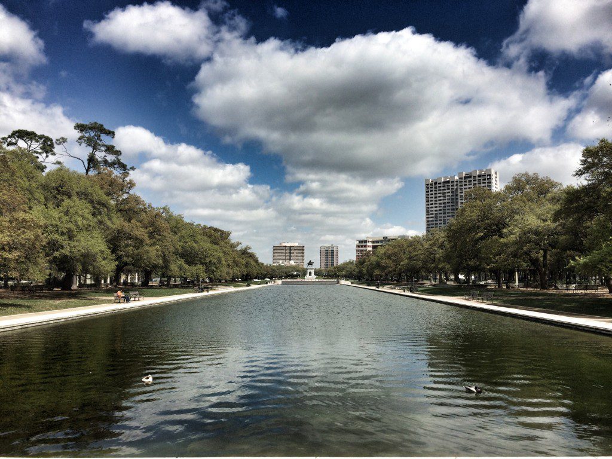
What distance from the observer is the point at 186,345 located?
55.7 ft

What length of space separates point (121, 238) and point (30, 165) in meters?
12.4

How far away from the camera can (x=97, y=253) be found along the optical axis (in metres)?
36.5

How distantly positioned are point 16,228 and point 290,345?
72.1 feet

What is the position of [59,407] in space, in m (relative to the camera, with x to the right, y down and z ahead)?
(-5.61, 4.04, 8.88)

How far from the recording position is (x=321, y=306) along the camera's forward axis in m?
38.6

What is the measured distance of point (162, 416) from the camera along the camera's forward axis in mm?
8430

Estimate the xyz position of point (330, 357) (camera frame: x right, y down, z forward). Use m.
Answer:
(0.90, 4.75, 14.52)

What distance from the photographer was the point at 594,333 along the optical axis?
19469mm

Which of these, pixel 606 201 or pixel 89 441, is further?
pixel 606 201

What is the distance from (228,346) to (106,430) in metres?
9.23

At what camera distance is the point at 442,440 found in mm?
7098

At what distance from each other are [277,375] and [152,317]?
18795mm

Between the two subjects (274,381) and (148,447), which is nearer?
(148,447)

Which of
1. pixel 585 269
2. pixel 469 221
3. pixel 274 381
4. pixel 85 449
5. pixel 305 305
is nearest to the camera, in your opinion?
pixel 85 449

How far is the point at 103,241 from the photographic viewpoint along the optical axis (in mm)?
40656

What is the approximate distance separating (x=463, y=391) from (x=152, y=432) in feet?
24.9

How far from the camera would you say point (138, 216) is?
5566 cm

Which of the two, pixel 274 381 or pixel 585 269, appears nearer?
pixel 274 381

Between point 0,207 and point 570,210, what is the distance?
4398 cm

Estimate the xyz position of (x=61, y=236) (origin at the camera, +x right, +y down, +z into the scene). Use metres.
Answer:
(-21.55, 0.66, 34.44)

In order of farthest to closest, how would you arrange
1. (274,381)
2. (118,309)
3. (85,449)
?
(118,309)
(274,381)
(85,449)

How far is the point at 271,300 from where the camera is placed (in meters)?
47.0
